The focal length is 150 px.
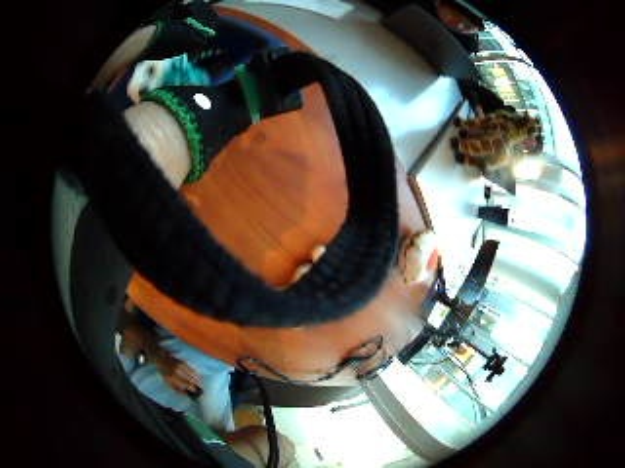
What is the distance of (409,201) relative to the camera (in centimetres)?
28.4

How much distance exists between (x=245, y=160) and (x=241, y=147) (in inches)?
0.78

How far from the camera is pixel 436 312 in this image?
0.413m

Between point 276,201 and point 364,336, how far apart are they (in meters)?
0.424

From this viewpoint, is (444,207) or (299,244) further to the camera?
(444,207)

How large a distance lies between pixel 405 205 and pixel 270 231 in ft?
0.883

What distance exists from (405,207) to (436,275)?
345 mm

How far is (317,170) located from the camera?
20.7 cm

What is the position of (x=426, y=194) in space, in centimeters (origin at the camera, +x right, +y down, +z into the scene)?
(24.5, -7.1, 27.8)

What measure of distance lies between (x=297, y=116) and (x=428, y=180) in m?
0.298

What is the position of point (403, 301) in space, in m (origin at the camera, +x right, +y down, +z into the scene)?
(0.253, 0.224, 0.364)

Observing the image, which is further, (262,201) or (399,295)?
(399,295)

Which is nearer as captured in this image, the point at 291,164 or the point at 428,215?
the point at 291,164

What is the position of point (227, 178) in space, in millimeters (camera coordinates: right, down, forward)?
(-117, -62, 169)

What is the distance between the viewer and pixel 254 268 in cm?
20.6

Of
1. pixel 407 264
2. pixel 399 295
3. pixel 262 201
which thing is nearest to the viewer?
pixel 262 201

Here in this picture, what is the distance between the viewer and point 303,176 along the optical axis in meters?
0.202

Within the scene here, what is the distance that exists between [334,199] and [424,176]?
0.220 metres

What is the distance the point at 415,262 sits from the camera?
24.6 centimetres

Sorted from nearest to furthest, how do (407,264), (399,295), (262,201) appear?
1. (262,201)
2. (407,264)
3. (399,295)

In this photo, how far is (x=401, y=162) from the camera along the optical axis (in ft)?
0.844

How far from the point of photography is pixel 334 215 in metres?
0.231

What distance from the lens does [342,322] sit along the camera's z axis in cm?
29.6
